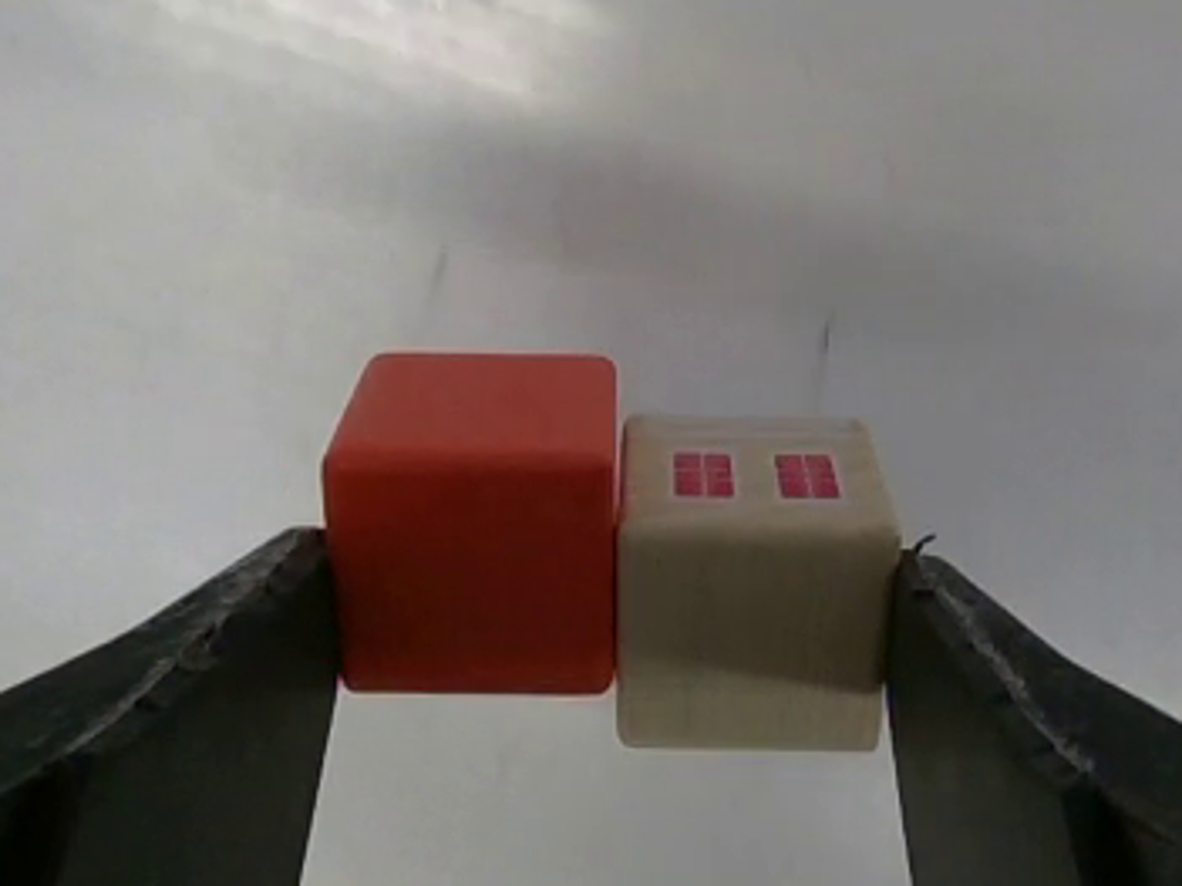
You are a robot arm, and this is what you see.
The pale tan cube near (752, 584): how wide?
around 0.028 metres
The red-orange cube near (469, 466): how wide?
around 0.030 metres
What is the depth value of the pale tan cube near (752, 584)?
around 0.139 metres
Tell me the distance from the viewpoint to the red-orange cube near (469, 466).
around 0.134 metres
